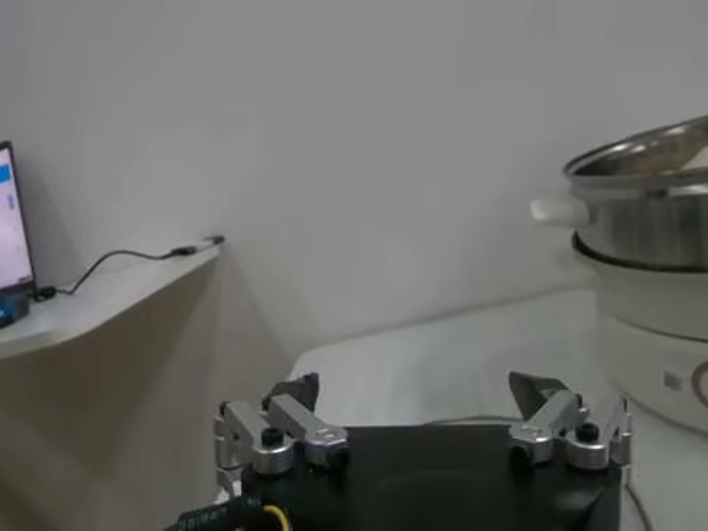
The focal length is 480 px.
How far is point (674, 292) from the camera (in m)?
0.349
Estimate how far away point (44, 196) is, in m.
0.788
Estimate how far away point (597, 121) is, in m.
0.670
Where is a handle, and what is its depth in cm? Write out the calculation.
Location: (561, 211)
Edges: (532, 212), (588, 212)
Size in pixels = 588 − 532 = 56 px
Physical size ≈ 4.8 cm
Distance from the camera = focal length × physical size ÷ size in pixels = 480 × 4.8 ÷ 56 = 41.1 cm
